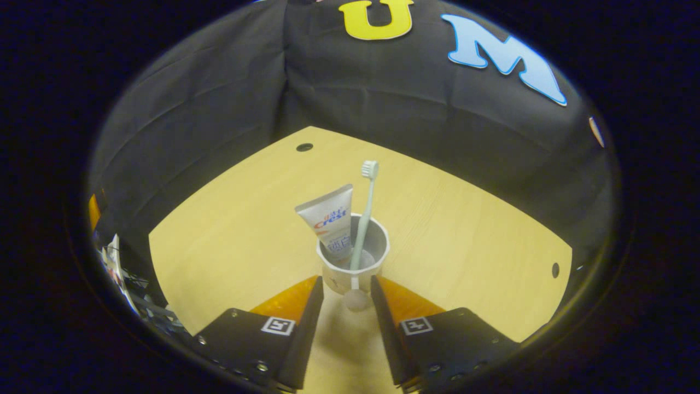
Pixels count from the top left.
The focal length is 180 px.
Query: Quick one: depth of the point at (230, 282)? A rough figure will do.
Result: 253 millimeters.
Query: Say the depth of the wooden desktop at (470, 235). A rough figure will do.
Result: About 307 millimeters from the camera.
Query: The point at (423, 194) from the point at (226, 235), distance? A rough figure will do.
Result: About 455 millimeters apart.
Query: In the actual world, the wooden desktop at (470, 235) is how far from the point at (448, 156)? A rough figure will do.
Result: My estimate is 279 millimeters.
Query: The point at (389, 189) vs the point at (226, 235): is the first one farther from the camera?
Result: yes
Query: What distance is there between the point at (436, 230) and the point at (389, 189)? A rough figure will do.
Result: Looks like 153 millimeters.
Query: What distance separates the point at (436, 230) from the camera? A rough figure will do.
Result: About 324 millimeters from the camera.
